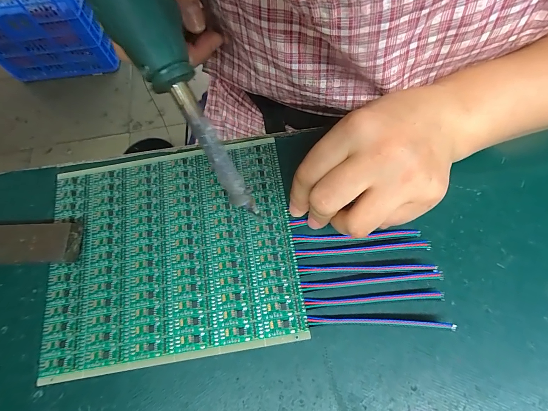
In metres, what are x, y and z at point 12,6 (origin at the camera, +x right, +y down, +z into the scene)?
(-1.018, -0.775, 1.110)

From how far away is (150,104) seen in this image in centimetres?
129.3

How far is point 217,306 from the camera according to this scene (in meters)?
0.210

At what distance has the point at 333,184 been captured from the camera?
169 mm

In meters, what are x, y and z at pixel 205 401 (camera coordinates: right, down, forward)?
(-0.046, 0.131, 0.191)

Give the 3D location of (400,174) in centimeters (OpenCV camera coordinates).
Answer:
(7.2, -1.7, 16.1)

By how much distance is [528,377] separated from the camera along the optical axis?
18.7cm

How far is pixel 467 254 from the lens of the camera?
0.214m

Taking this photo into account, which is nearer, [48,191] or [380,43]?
[380,43]

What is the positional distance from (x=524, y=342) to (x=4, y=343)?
1.206ft

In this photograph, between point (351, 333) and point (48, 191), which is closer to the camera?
point (351, 333)

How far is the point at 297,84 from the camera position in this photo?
228 millimetres

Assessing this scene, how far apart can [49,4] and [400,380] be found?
1.571 metres

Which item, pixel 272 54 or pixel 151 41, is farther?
pixel 272 54

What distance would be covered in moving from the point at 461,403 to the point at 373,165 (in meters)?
0.165

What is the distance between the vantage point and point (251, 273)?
21.6 centimetres

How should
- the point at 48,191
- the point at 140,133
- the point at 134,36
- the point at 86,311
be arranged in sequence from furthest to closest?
the point at 140,133 → the point at 48,191 → the point at 86,311 → the point at 134,36

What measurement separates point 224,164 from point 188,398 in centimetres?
15.8

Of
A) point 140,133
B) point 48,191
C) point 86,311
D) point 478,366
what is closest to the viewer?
point 478,366

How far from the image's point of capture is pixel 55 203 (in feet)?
0.793

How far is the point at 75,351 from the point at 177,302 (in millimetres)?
77

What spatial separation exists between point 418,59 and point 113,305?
0.911 ft

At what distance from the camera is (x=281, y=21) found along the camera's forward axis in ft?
0.638
